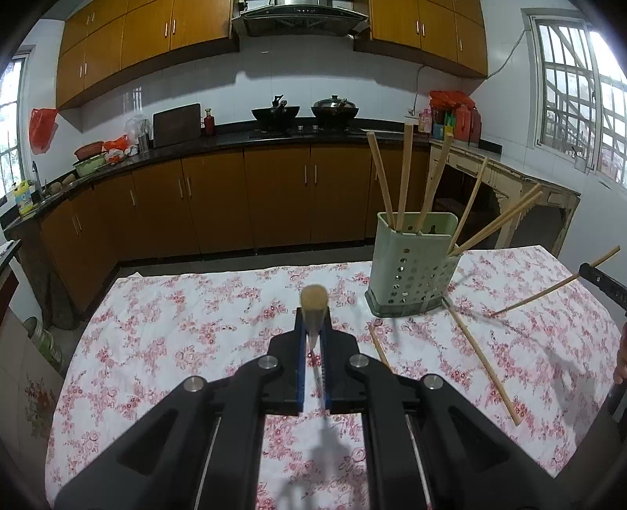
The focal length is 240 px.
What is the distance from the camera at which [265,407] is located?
6.4 centimetres

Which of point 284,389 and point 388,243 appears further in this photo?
point 388,243

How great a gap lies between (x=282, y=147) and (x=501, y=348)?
51.96 inches

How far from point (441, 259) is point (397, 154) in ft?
4.239

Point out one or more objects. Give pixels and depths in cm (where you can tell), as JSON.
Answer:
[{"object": "chopstick", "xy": [312, 304]}, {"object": "table", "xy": [165, 345], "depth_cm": 28.5}, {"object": "pale green perforated utensil holder", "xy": [412, 267], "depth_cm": 29.6}]

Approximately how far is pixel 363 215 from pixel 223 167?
3.062 ft

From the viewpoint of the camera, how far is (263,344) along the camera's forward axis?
305 mm

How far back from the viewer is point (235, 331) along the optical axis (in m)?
0.323

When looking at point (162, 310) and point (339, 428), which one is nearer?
point (339, 428)

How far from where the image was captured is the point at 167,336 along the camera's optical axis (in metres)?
0.300

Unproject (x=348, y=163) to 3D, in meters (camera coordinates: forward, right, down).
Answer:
(1.354, 0.216, -0.554)

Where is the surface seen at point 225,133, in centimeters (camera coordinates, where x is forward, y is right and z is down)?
(157.0, -66.1, -92.8)

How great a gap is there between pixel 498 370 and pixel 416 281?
0.192 metres

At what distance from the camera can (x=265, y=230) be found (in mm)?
1524

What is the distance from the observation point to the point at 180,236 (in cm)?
143.4

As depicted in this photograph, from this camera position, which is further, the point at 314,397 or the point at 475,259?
the point at 475,259

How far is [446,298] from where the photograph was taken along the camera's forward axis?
0.376m

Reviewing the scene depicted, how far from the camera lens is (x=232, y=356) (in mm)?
286
